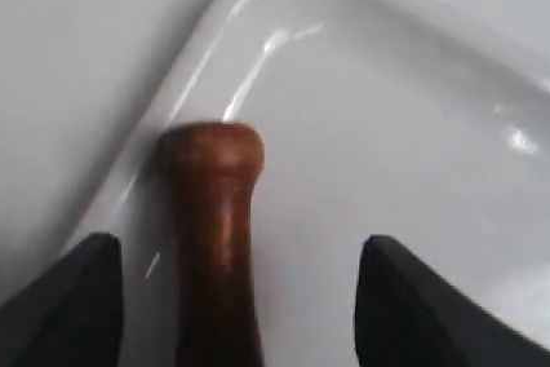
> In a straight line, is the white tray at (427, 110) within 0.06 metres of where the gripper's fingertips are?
no
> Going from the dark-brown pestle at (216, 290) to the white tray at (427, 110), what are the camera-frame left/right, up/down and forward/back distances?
0.053 metres to the right, 0.038 metres up, 0.033 metres forward
